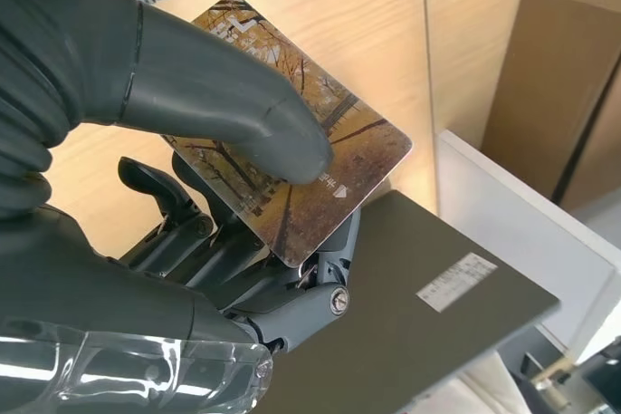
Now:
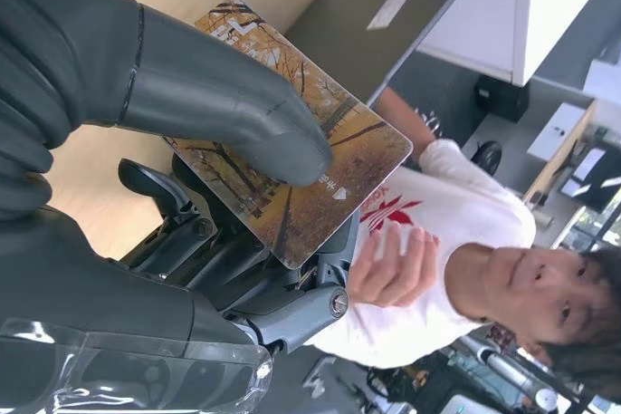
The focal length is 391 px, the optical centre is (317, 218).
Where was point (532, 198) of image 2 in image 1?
[552, 375]
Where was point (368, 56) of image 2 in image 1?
[403, 341]
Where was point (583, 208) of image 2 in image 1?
[604, 406]
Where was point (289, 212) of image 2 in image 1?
moved
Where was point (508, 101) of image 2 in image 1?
hidden
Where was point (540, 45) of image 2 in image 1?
[603, 339]
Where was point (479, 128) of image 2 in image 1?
hidden
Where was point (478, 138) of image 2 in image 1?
hidden
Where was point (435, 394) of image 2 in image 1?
out of view
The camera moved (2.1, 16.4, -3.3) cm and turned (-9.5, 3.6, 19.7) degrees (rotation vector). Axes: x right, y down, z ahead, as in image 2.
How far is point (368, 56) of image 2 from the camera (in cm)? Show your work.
In image 1: (403, 341)
Lens distortion: small
Without the rotation = (403, 341) rotated by (9.5, -3.6, -19.7) degrees = (400, 243)
Disparity in y = 243 - 56 = 187 px
Pixels from centre = 243 - 218 = 25 px
Depth = (focal length * move down - pixels from centre * move ahead) / disparity = (391 * 16.4 - 25 * (-3.3)) / 187 = (6412.4 - (-82.5)) / 187 = 6494.9 / 187 = 34.7 cm
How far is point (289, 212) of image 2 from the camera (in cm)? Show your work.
In image 1: it moved, so can't triangulate
Depth by eye: about 12.5 cm
